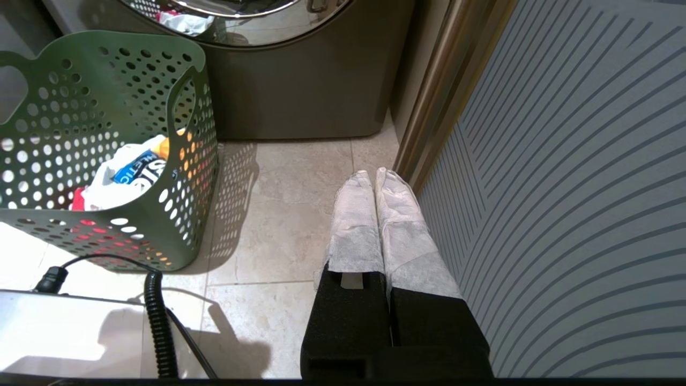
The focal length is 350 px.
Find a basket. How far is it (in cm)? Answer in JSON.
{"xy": [107, 134], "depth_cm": 75.5}
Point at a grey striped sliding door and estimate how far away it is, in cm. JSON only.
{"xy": [562, 187], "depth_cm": 24.0}
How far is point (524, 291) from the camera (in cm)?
28.1
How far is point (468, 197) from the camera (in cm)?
37.6
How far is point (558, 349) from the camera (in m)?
0.248
